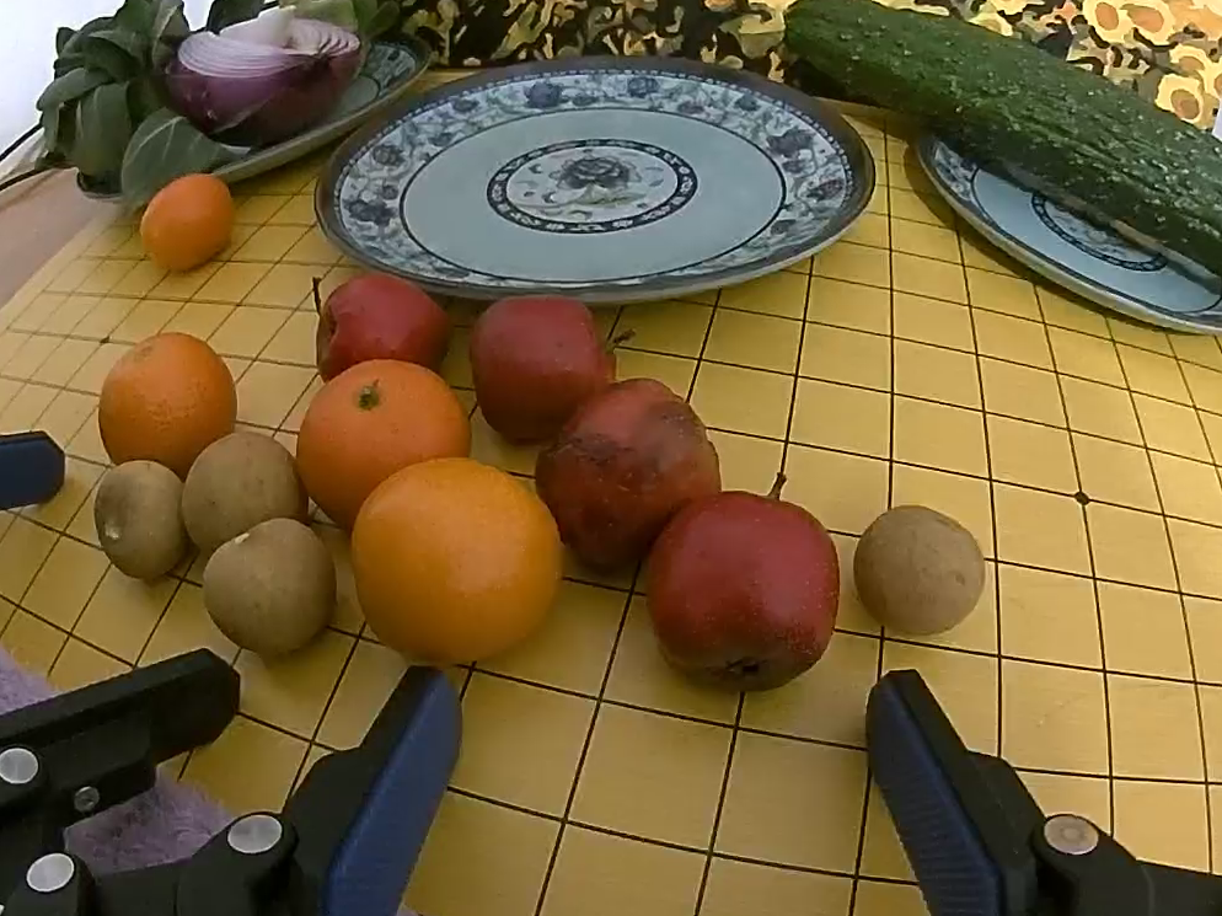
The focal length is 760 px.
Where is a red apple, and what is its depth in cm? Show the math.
Pixel: (745, 589)
Endpoints: (646, 592), (840, 592)
Size in pixels = 840 - 646 = 194 px
Physical size ≈ 3.0 cm
Depth = focal length × physical size / size in pixels = 760 × 3.0 / 194 = 11.8 cm
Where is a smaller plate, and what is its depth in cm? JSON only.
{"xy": [1071, 245], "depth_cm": 22.1}
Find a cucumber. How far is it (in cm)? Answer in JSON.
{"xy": [1095, 159], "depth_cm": 19.7}
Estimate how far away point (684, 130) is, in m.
0.26
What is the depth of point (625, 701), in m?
0.13
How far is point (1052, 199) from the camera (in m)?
0.24
